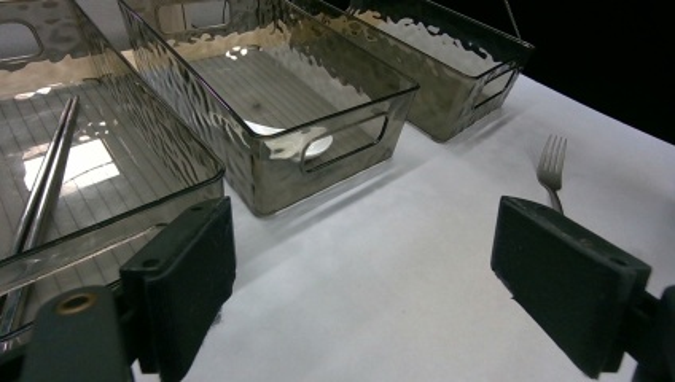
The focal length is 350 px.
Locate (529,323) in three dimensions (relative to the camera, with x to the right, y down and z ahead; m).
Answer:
(0.129, 0.089, 0.228)

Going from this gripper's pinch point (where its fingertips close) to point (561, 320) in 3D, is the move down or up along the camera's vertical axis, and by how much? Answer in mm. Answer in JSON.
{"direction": "down", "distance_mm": 22}

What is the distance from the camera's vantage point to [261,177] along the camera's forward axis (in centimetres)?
22.5

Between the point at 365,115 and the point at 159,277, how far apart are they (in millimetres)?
209

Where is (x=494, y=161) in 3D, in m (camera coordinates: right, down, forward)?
(0.163, -0.030, 0.353)

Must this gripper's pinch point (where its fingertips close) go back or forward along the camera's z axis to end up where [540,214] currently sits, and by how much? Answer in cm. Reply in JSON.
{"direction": "back", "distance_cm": 3.0}

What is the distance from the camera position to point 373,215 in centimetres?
27.5

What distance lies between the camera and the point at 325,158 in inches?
12.09

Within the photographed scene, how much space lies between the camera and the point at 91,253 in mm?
150

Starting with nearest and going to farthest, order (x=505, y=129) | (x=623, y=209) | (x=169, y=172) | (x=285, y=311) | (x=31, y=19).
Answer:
1. (x=285, y=311)
2. (x=169, y=172)
3. (x=31, y=19)
4. (x=623, y=209)
5. (x=505, y=129)

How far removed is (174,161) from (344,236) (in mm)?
134

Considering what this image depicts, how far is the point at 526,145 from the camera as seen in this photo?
38.7 centimetres

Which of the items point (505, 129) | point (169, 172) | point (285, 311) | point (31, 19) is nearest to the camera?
point (285, 311)

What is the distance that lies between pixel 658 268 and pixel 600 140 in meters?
0.198

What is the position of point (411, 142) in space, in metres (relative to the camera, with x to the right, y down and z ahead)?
(0.078, -0.049, 0.355)

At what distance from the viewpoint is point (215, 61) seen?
1.331 feet

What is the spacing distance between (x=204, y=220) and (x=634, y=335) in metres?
0.090

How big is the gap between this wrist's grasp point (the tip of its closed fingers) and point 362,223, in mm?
156

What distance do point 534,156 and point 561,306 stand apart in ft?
1.140

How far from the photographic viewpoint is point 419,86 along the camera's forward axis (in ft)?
0.900

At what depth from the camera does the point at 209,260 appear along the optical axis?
3.17 inches

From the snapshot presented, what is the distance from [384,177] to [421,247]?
77 mm

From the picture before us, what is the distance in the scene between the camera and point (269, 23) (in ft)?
1.329

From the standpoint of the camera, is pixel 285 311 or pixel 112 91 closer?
pixel 285 311

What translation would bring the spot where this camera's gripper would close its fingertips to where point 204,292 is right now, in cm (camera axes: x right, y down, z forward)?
(-4.0, 1.6, -3.5)

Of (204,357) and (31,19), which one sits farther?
(31,19)

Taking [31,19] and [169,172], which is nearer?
[169,172]
